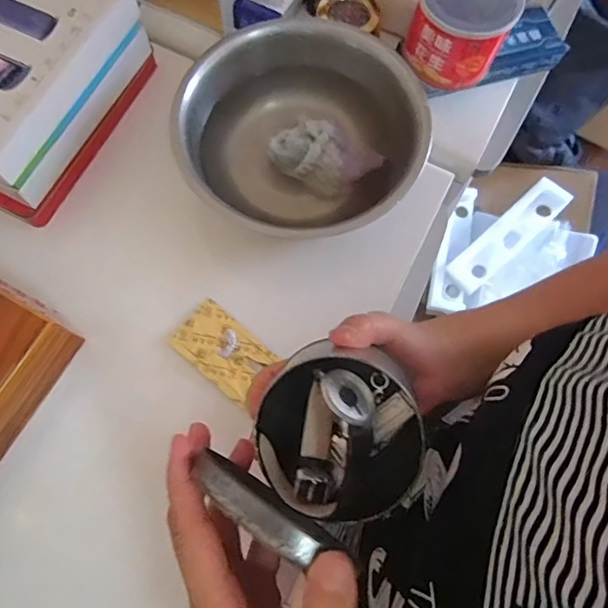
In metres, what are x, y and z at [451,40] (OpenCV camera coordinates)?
(0.121, -0.222, 0.410)

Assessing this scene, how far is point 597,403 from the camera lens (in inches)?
9.59

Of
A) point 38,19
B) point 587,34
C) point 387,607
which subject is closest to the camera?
point 387,607

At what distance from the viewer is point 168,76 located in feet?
1.600

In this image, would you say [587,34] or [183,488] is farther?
[587,34]

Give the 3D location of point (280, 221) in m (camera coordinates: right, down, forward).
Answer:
(-0.023, -0.075, 0.438)

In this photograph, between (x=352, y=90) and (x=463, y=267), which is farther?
(x=463, y=267)

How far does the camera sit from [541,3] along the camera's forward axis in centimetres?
49.4

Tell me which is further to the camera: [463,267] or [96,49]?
[463,267]

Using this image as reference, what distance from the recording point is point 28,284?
0.417 metres

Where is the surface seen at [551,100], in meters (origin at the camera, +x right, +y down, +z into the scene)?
(0.533, -0.448, 1.089)

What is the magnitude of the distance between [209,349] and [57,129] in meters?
0.218

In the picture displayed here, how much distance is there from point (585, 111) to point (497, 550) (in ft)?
3.722

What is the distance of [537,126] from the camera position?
1.135 meters

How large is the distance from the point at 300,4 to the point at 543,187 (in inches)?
33.77

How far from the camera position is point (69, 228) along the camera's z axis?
1.465 feet

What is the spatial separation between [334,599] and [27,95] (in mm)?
387

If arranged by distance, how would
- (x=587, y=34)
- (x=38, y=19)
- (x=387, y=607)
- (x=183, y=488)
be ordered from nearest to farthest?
(x=183, y=488), (x=387, y=607), (x=38, y=19), (x=587, y=34)

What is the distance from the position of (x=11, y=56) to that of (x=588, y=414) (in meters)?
0.455

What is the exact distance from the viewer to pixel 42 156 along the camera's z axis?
37.7 centimetres

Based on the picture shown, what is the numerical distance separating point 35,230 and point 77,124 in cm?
11.1

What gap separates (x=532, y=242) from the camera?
1.176 metres

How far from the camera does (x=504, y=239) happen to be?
1181mm
